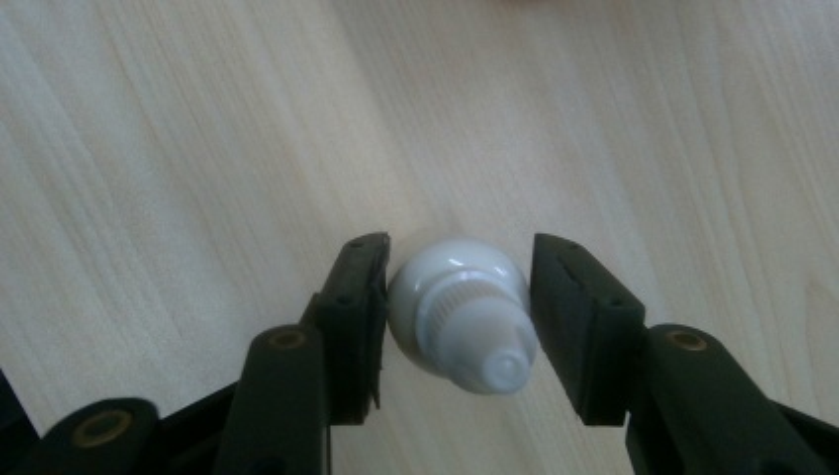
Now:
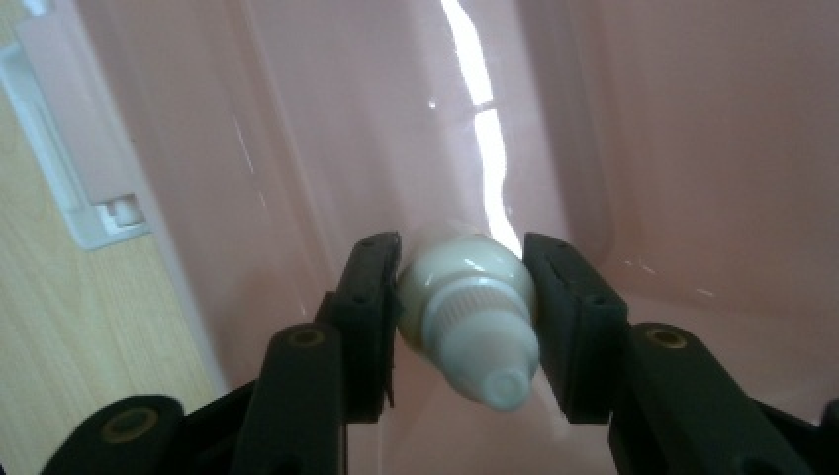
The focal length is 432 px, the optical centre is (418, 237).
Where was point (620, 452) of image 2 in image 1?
on the gripper
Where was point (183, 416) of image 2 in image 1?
on the gripper
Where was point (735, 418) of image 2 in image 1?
on the gripper
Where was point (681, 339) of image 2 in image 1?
on the gripper
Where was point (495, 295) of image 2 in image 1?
moved
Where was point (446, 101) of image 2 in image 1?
out of view
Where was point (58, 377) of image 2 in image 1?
[55, 151]
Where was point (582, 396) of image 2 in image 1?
on the gripper
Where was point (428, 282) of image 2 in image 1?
moved
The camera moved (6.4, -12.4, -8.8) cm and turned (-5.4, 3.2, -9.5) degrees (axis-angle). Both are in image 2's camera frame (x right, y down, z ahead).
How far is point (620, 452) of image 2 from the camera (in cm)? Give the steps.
In image 1: it moves with the camera, so can't triangulate
Depth by eye ≈ 7.1 cm
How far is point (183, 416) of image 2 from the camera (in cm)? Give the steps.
In image 1: it moves with the camera, so can't triangulate
Depth by eye ≈ 5.9 cm
